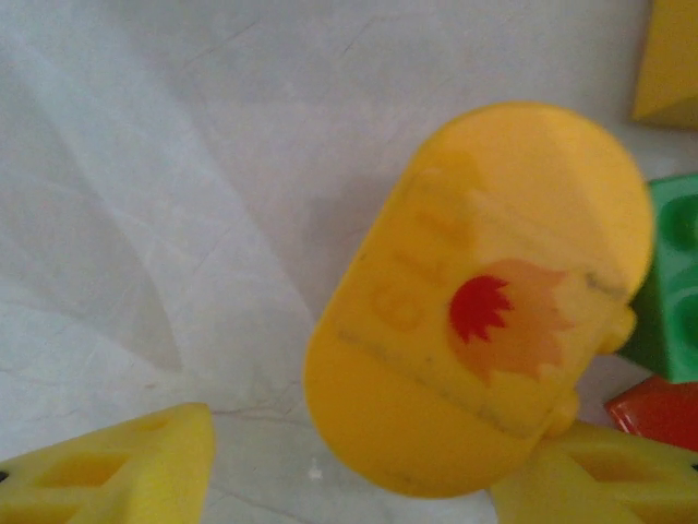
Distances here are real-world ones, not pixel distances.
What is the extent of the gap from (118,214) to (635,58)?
4.61 inches

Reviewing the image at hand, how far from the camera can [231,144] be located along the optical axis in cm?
9.5

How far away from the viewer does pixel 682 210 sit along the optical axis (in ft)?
0.204

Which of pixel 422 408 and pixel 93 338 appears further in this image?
pixel 93 338

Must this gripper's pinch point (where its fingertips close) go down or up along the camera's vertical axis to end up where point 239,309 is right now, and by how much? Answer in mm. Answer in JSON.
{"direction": "up", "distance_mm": 25}

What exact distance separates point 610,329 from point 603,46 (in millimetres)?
62

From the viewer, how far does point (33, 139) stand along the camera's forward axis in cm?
9.8

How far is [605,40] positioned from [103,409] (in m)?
0.140

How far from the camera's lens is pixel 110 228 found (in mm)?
98

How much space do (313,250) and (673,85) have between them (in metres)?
0.075

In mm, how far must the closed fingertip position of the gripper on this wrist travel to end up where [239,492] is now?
34

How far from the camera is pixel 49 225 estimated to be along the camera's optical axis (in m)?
0.099

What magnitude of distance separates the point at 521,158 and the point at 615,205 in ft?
0.049

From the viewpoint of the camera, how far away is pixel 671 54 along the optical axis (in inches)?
3.08

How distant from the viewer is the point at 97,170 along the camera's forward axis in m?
0.097

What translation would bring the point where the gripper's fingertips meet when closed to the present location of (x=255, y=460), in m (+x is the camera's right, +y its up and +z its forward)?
(-0.021, -0.011, 0.008)

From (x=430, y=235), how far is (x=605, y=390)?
64 millimetres

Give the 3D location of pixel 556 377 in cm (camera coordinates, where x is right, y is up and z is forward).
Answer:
(3.2, -1.7, 6.3)

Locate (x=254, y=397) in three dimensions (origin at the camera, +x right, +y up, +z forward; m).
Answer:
(-0.021, -0.031, 0.100)

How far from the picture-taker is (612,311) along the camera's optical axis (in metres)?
0.062

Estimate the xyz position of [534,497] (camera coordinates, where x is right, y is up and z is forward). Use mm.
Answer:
(31, -38, 69)

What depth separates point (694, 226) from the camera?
6.1cm

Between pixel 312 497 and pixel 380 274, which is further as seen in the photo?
pixel 312 497

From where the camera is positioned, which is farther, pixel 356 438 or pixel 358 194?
pixel 358 194

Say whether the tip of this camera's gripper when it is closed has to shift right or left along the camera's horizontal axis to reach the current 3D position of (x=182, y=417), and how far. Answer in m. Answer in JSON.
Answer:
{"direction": "left", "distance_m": 0.031}
